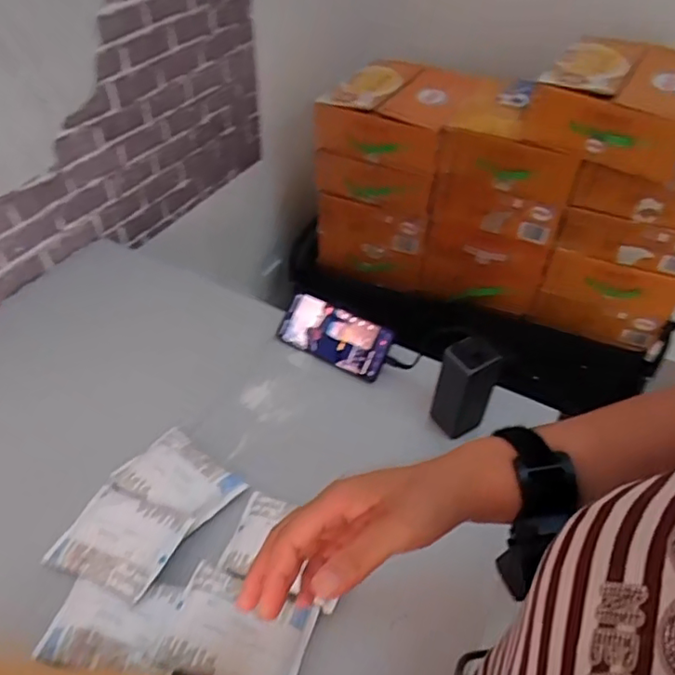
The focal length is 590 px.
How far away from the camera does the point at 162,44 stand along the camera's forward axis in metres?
1.002

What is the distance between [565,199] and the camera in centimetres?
113.8

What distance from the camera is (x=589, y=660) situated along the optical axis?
0.228m

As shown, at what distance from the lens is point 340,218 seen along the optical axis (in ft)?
4.643

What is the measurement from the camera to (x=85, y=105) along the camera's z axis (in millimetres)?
908

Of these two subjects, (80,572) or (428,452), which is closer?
(80,572)

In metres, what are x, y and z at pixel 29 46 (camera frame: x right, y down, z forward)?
(-0.415, -0.393, 0.788)

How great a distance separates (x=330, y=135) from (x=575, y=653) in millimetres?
1188

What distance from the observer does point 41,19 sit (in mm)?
784

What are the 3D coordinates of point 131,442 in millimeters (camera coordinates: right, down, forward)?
(-423, 215, 1201)

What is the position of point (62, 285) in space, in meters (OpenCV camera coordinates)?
(-0.504, -0.095, 1.073)

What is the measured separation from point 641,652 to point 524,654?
0.062 m

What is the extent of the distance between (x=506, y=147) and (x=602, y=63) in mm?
246

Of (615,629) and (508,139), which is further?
(508,139)

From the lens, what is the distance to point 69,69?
0.853 m

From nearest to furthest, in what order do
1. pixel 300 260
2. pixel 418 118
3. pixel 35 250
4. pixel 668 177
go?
pixel 35 250, pixel 668 177, pixel 418 118, pixel 300 260

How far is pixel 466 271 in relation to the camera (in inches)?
53.87

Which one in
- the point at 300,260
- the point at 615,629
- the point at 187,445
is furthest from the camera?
the point at 300,260

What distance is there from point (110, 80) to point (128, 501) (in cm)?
67.2

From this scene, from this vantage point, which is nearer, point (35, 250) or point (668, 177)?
point (35, 250)

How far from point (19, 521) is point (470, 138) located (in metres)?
1.147

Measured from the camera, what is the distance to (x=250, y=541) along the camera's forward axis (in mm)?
622

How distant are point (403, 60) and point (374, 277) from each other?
0.502m
